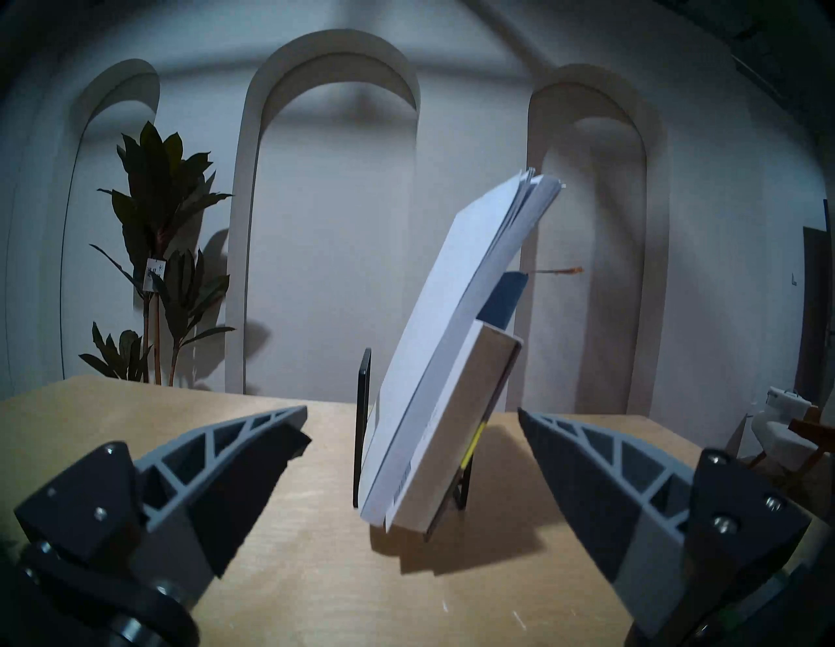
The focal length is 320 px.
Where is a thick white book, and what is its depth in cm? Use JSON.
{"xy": [488, 353], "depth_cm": 20.2}
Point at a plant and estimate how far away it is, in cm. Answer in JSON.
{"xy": [126, 362], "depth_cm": 109.5}
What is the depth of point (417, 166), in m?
1.330
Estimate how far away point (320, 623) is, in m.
0.175
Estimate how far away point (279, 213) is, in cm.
149.6
